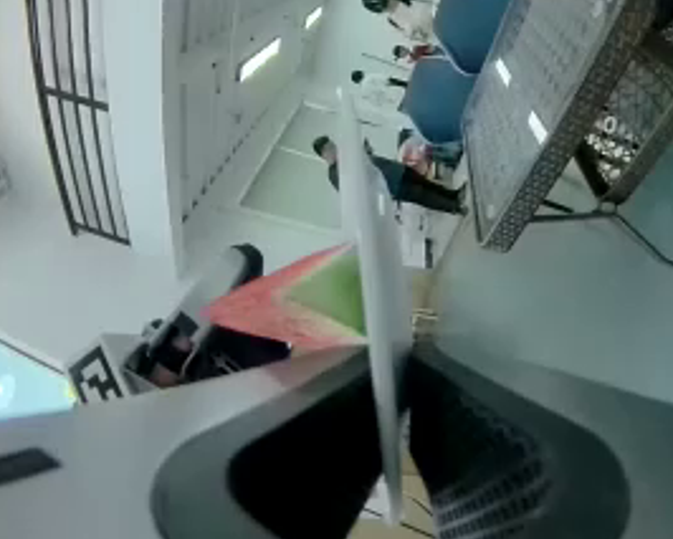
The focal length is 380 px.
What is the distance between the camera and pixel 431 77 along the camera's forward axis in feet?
4.968

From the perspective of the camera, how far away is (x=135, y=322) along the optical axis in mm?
3508

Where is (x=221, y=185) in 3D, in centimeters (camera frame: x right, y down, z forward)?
(-148.8, -101.3, 480.5)

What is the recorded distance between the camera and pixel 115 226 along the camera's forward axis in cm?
375.6

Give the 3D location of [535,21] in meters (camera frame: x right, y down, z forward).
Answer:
(0.471, -0.583, 0.700)

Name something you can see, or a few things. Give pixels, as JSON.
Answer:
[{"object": "plate", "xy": [375, 287]}]

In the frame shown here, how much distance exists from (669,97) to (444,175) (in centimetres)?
405.4

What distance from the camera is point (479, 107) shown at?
1035 mm

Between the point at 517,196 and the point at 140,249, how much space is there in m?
3.714

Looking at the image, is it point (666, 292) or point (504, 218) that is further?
point (666, 292)

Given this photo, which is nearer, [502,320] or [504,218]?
[504,218]

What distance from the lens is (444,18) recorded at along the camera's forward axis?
3.957 ft

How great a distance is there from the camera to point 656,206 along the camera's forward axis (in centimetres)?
100.1

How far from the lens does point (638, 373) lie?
0.996 m

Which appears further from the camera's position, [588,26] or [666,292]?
[666,292]

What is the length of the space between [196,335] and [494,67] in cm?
107.5

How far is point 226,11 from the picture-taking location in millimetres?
3183

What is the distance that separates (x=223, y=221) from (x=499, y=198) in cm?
405.1
